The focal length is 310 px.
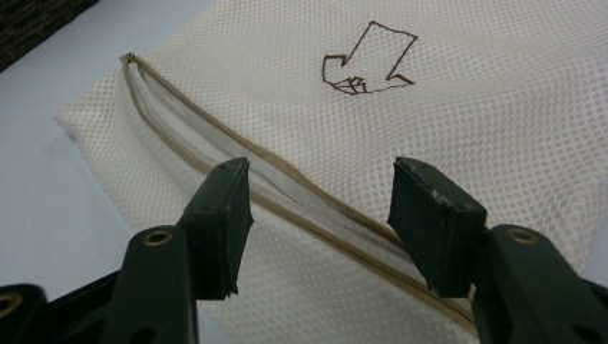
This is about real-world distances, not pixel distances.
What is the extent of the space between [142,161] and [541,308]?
0.19 m

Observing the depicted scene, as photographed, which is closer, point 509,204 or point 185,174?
point 509,204

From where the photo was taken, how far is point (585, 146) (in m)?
0.14

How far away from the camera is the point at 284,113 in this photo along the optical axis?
19.0 cm

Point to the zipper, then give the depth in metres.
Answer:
[187, 154], 0.176 metres

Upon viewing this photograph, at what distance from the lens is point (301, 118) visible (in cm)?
18.7

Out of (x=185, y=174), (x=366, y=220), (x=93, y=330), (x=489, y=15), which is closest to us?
(x=93, y=330)

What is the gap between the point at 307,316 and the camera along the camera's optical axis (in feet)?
0.44

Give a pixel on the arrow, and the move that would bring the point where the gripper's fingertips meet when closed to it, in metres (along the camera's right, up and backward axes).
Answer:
(366,62), offset (0.032, 0.077, -0.088)

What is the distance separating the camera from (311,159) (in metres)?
0.17

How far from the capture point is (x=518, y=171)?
0.479 feet

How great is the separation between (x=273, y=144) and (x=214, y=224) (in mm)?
114

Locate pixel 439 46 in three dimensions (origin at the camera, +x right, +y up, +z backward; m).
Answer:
(0.085, 0.078, -0.194)

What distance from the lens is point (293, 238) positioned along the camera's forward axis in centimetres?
14.2

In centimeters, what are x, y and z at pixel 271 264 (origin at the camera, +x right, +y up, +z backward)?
(-1.4, -4.2, -14.2)

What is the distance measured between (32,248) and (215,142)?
0.12 m

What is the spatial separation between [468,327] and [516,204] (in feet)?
0.24

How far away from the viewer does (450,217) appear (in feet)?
0.23

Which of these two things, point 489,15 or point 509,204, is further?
point 489,15
